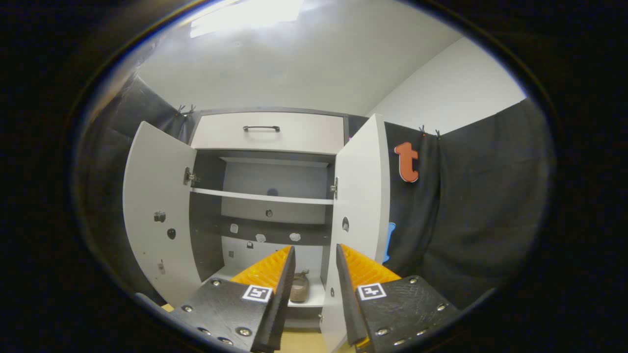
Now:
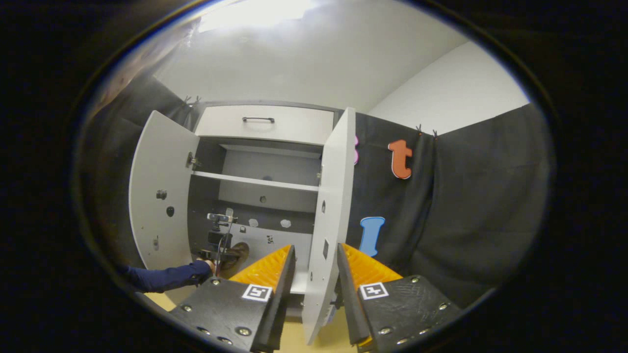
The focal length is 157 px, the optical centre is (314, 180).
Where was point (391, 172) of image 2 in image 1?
[399, 176]
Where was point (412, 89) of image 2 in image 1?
[409, 89]
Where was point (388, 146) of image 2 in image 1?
[395, 149]
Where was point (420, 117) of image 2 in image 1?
[419, 118]
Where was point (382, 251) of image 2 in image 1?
[394, 256]
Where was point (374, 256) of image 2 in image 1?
[385, 261]
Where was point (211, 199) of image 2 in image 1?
[213, 216]
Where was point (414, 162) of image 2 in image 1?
[420, 164]
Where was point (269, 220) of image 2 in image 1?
[277, 234]
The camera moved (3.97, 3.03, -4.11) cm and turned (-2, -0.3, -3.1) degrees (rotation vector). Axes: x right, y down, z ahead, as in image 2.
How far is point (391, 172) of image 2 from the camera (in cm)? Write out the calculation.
In image 1: (399, 176)
Lens distortion: too large to triangulate
Depth by eye ≈ 86.5 cm
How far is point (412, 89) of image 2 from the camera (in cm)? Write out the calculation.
In image 1: (409, 89)
Lens distortion: too large to triangulate
Depth by eye ≈ 141.1 cm
